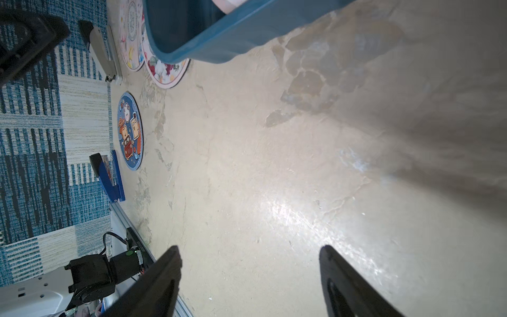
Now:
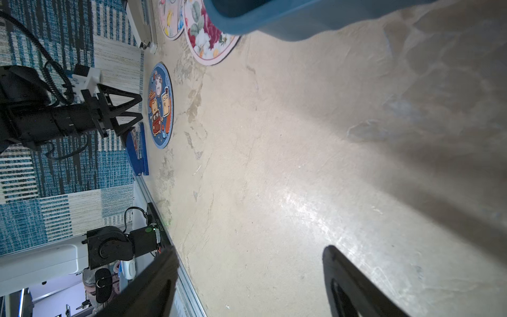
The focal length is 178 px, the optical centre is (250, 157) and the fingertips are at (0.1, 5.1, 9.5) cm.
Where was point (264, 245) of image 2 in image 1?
[229, 227]
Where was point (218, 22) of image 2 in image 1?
[161, 56]
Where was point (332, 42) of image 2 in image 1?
[247, 61]
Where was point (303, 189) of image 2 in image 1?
[247, 170]
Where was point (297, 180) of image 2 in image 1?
[242, 164]
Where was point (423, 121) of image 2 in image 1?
[300, 104]
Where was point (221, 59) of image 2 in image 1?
[177, 82]
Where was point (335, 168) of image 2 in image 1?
[263, 148]
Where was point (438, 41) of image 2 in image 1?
[298, 55]
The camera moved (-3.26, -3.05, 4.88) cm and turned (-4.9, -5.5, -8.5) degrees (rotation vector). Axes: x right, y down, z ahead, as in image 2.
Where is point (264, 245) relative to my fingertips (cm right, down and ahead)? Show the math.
Same point in image 1: (229, 227)
Lens distortion: small
Corrected for the turn = (229, 227) rotated by (4.9, 5.5, 8.5) degrees = (238, 207)
Parallax in y = 207 − 245 = -38 px
Pixels from centre = 207 − 157 = 50 px
Depth = (focal length × move down − pixels from centre × move ahead) / parallax = (178 × (-3.05) − 50 × 4.88) / (-38) = (-542.9 − 244) / (-38) = -786.9 / (-38) = 20.7 cm
Right of the camera ≈ 1.6 cm
Down from the camera ≈ 9.6 cm
From the fingertips = (right, down, depth) − fingertips = (1.6, 9.6, 20.7) − (0.1, 5.1, 9.5) = (1.5, 4.5, 11.2) cm
Between the fingers? no
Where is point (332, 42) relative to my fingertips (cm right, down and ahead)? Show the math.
Same point in image 1: (247, 61)
Lens distortion: small
Corrected for the turn = (247, 61) rotated by (4.9, 5.5, 8.5) degrees = (281, 42)
Parallax in x = 281 − 332 = -51 px
Pixels from centre = 281 − 250 = 31 px
Depth = (focal length × move right − pixels from centre × move ahead) / parallax = (178 × (-3.26) − 31 × 4.88) / (-51) = (-580.28 − 151.28) / (-51) = -731.56 / (-51) = 14.3 cm
Right of the camera ≈ 6.6 cm
Down from the camera ≈ -8.6 cm
From the fingertips = (right, down, depth) − fingertips = (6.6, -8.6, 14.3) − (0.1, 5.1, 9.5) = (6.5, -13.7, 4.8) cm
Between the fingers? no
